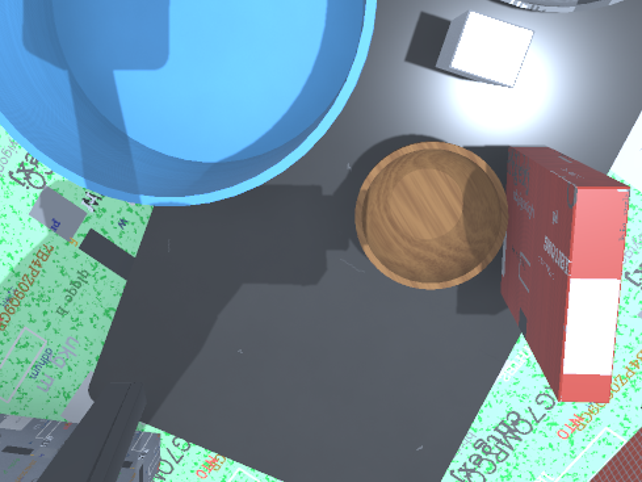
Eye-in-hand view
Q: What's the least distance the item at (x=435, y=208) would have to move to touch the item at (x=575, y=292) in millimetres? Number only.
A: 5
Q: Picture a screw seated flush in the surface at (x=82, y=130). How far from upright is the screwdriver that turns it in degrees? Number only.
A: 87
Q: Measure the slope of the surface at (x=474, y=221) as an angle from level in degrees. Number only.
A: 51
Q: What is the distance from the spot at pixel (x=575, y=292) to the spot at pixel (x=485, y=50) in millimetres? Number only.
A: 109
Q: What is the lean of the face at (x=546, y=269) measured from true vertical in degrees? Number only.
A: 0
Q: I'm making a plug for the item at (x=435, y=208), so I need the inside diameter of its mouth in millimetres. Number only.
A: 73
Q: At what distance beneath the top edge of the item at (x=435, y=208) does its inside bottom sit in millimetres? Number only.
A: 31
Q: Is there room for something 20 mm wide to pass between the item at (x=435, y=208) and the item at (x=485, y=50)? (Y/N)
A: Y
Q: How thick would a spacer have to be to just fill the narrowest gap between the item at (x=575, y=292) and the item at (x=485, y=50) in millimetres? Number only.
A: 37
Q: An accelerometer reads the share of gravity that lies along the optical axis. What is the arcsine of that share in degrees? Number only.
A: 72
